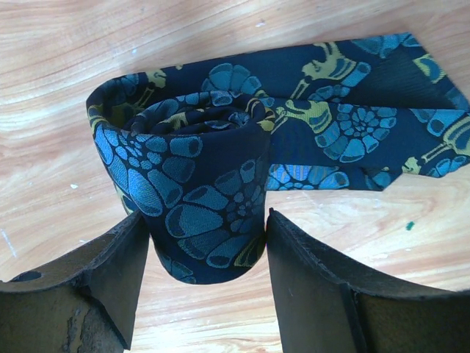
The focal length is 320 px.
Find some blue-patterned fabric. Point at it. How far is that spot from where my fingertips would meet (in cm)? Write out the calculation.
Where the fingertips would meet: pixel (207, 216), depth: about 14.9 cm
Blue-patterned fabric: pixel (333, 115), depth: about 15.1 cm
Forward = object depth - fingertip depth = 15.1 - 14.9 = 0.2 cm
Right of the fingertips: about 6.0 cm
Down from the fingertips: about -4.8 cm
Distance = sqrt(forward^2 + right^2 + down^2) = sqrt(0.2^2 + 6.0^2 + (-4.8)^2) = 7.7 cm
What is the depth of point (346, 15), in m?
0.146
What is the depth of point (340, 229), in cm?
19.0
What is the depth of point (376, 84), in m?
0.149
